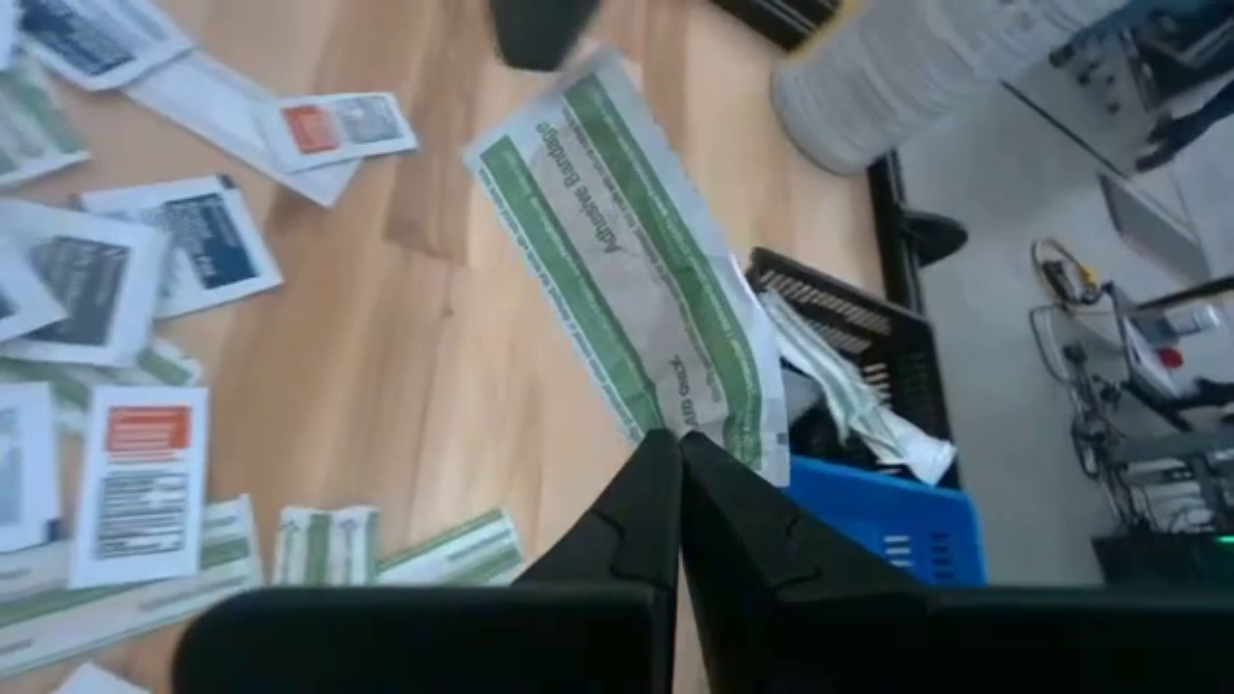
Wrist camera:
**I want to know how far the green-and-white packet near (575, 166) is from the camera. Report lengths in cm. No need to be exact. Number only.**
11

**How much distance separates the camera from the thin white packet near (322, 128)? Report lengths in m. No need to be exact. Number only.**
0.27

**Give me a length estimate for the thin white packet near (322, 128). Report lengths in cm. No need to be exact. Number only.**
6

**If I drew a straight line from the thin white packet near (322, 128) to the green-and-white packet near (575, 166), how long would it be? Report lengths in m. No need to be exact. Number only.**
0.21

